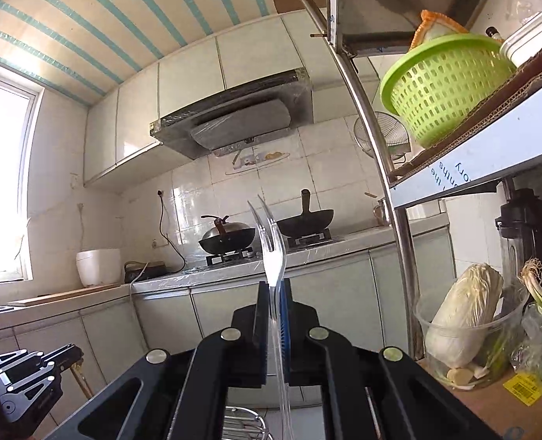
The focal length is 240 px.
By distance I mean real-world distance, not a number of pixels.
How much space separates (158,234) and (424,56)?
6.051ft

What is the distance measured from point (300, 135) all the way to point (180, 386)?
1601mm

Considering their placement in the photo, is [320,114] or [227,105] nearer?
[227,105]

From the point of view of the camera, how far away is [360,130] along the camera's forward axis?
0.49 metres

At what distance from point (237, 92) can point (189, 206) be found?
894 millimetres

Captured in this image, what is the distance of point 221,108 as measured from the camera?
1.16 metres

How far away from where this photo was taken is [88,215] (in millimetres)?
1414

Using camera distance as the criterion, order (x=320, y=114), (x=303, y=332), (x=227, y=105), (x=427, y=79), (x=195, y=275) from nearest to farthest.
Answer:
1. (x=303, y=332)
2. (x=427, y=79)
3. (x=195, y=275)
4. (x=227, y=105)
5. (x=320, y=114)

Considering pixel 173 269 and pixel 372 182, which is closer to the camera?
pixel 372 182

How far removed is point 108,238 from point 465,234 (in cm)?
219.9

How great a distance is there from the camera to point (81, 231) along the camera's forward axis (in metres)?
1.31

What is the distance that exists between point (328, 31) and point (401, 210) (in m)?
0.45

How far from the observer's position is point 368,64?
3.453ft

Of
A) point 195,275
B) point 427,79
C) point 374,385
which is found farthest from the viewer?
point 195,275

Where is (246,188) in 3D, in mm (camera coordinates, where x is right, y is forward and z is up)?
(-158, 1575, 210)

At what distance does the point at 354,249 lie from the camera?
2.883 ft

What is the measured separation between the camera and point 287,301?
0.327 feet

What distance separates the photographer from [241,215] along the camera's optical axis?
1572mm

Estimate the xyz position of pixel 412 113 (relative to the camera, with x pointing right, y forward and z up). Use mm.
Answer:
(159, 219, 122)

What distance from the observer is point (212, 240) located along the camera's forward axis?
120.3cm

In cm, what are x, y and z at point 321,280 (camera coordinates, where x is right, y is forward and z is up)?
(19.6, 90.5, -23.7)

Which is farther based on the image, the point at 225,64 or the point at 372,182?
the point at 372,182

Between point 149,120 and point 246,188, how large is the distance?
79.7cm
